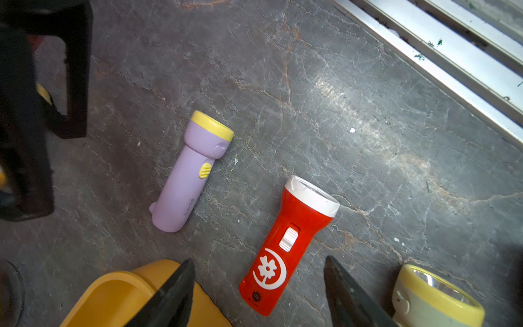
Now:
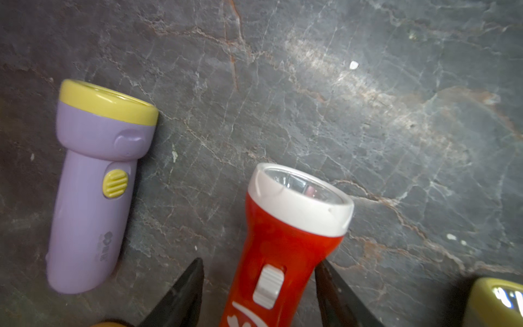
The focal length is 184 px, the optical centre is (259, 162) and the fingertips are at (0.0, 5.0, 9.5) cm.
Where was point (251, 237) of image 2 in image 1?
[283, 211]
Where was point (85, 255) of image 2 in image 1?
[178, 209]
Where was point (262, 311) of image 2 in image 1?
[283, 253]
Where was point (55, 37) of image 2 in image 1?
[172, 74]
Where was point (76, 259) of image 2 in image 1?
[173, 210]
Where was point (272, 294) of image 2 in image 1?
[290, 242]
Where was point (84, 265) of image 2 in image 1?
[176, 215]
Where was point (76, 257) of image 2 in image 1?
[174, 209]
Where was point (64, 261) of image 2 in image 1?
[166, 210]
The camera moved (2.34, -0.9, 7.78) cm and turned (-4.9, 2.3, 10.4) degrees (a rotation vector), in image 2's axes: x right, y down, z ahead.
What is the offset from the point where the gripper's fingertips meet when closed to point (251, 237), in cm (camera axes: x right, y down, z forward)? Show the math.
In image 1: (283, 211)
Lens distortion: small
Corrected for the turn = (283, 211) rotated by (4.9, -2.3, -10.4) degrees = (282, 190)
Shift in y = 190 - 237 = -47 px
Pixels from centre = 190 - 162 = 28 px
Depth = (focal length × move down - pixels from centre × move ahead) / shift = (184 × (-0.9) - 28 × 7.78) / (-47) = (-165.6 - 217.84) / (-47) = -383.44 / (-47) = 8.2 cm
Right of the camera ≈ -0.3 cm
Down from the camera ≈ 3.1 cm
From the fingertips = (right, down, depth) - fingertips = (-0.3, 3.1, 8.2) - (0.0, 5.0, 9.5) = (-0.3, -1.9, -1.3) cm
Between the fingers? no
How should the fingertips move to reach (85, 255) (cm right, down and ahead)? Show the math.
In image 1: (178, 209)
Lens distortion: small
Corrected for the turn = (178, 209) rotated by (4.9, -2.3, -10.4) degrees = (179, 208)
Shift in x = 179 - 85 = 94 px
Pixels from centre = 179 - 259 = -80 px
Depth = (focal length × move right - pixels from centre × move ahead) / shift = (184 × 2.34 - (-80) × 7.78) / 94 = (430.56 - (-622.4)) / 94 = 1052.96 / 94 = 11.2 cm
Right of the camera ≈ -10.7 cm
Down from the camera ≈ 5.3 cm
From the fingertips = (right, down, depth) - fingertips = (-10.7, 5.3, 11.2) - (0.0, 5.0, 9.5) = (-10.7, 0.3, 1.7) cm
Between the fingers? no
